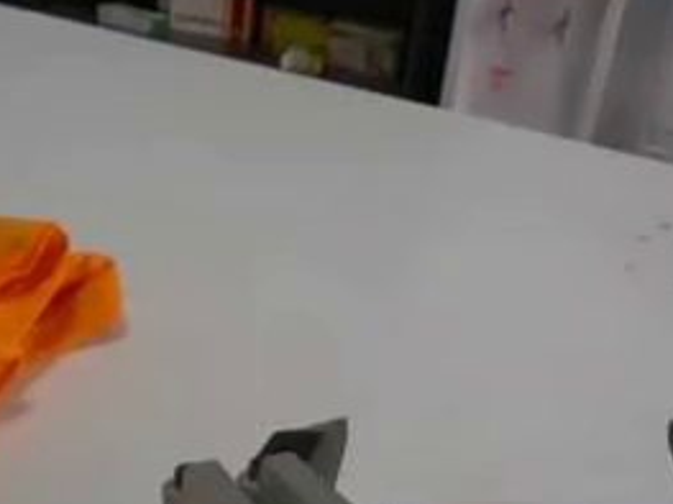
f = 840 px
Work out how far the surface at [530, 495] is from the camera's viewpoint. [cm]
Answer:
Approximately 29.0 cm.
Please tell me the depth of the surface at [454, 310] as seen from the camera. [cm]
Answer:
The depth is 39.3 cm.
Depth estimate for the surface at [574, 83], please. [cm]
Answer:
153.2 cm, roughly.
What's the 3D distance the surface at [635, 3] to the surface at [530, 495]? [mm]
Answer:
Estimated: 1683 mm.
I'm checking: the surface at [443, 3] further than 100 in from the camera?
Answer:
No.
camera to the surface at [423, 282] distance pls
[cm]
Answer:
About 41.5 cm from the camera.
